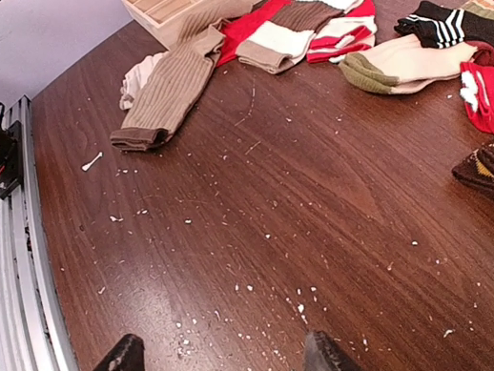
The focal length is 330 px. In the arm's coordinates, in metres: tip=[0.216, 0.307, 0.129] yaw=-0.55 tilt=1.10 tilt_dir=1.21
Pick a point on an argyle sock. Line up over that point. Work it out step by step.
Argyle sock: at (488, 92)
Where the gripper would land: (290, 367)
Offset right in the picture ≈ 0.210 m
Offset up in the picture ≈ 0.165 m
Picture right, in the arm's axes = (cos(yaw), sin(yaw)) = (cos(-0.55), sin(-0.55)) = (0.853, -0.523)
Picture up, in the arm's axes = (-sin(yaw), cos(yaw)) = (0.523, 0.853)
Move = offset right * picture right + offset up * picture up = 0.210 * (0.853, -0.523) + 0.165 * (0.523, 0.853) = (0.265, 0.031) m
Goal = tip + move = (0.216, 0.307) + (0.265, 0.031) = (0.481, 0.338) m
Length of the move = sqrt(0.265^2 + 0.031^2) = 0.267 m
Lined up before moving (within 0.02 m)? 0.267 >= 0.02, so no
